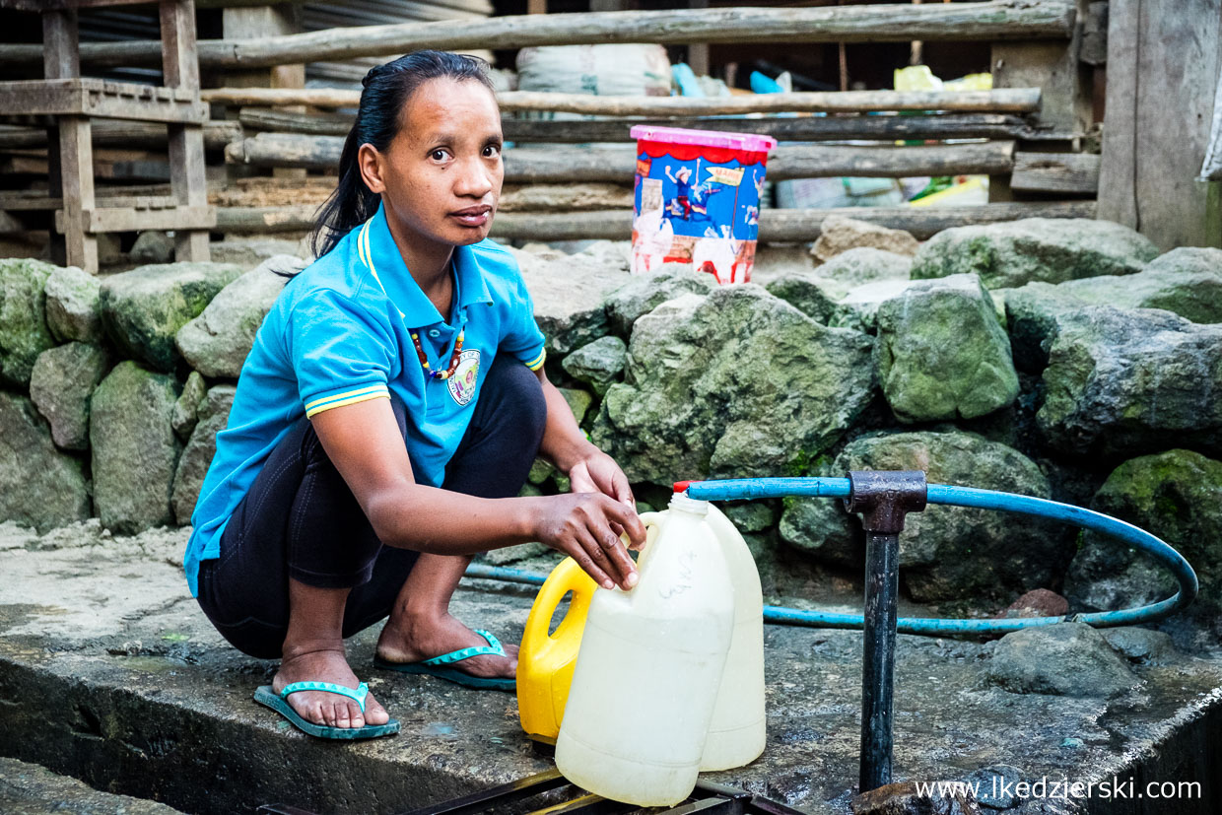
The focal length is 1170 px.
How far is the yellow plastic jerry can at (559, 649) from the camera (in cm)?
190.4
